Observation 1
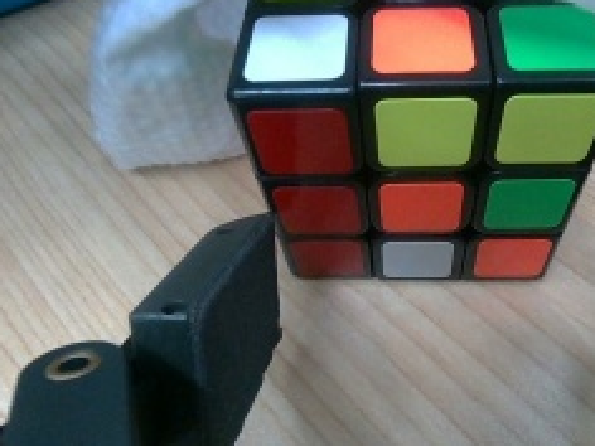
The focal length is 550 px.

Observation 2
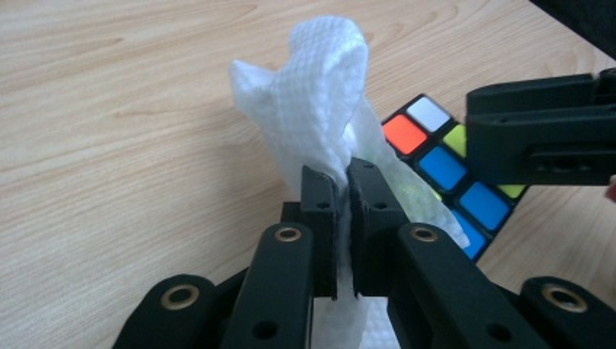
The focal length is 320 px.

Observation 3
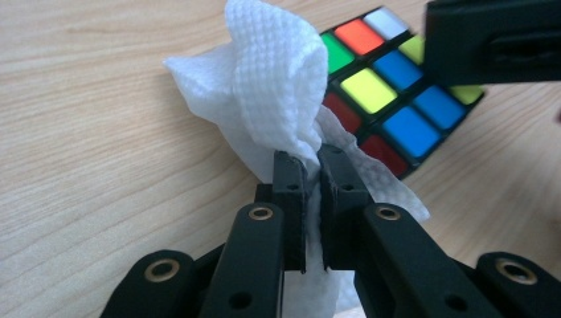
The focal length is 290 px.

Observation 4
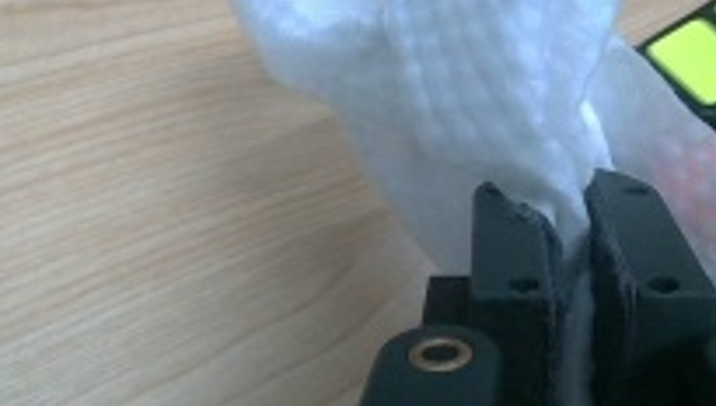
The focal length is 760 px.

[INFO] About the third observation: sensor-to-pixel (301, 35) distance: 7 centimeters.
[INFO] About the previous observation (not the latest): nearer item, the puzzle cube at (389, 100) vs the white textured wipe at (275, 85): The white textured wipe.
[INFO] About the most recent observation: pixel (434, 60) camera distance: 8 centimeters.
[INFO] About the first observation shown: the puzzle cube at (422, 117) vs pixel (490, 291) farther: Pixel (490, 291).
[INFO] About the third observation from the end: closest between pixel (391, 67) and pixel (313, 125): Pixel (313, 125).
